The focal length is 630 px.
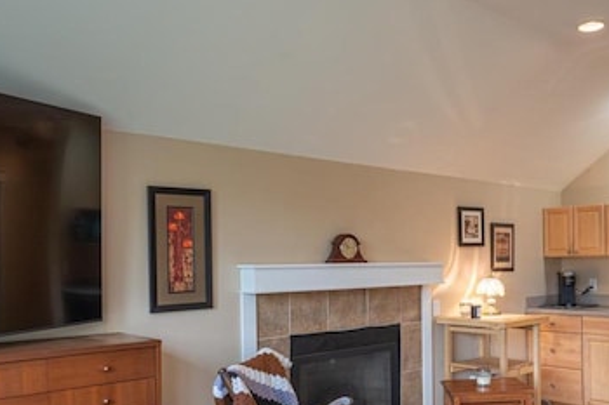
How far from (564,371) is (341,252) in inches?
94.8

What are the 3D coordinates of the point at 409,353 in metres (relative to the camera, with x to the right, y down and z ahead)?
(0.76, 1.09, 4.44)

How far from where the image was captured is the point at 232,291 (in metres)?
3.65

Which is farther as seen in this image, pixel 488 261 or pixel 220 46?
pixel 488 261

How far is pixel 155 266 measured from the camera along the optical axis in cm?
337

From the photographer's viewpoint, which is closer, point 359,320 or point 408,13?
point 408,13

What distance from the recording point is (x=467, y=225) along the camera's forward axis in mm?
5056

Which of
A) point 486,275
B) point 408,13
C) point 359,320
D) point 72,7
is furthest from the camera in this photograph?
point 486,275

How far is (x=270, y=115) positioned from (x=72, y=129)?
1073mm

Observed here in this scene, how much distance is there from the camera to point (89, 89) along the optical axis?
3.12 m

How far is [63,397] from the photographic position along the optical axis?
2.57m

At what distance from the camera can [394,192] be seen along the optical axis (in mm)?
4554

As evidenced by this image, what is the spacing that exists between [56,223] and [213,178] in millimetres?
932

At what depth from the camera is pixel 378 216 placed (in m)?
4.44

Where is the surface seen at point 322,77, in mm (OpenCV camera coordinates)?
(113, -688, 3601)

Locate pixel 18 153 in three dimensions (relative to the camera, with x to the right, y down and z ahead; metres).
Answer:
(-1.15, -0.19, 2.80)

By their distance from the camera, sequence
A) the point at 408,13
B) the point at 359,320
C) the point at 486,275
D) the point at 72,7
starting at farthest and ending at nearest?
the point at 486,275, the point at 359,320, the point at 408,13, the point at 72,7

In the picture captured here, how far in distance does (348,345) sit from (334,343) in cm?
12

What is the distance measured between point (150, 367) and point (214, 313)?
783 millimetres

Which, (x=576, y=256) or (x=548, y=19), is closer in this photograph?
(x=548, y=19)

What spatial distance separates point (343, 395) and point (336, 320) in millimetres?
514

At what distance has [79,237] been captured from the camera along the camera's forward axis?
119 inches

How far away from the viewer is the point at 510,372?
14.4ft
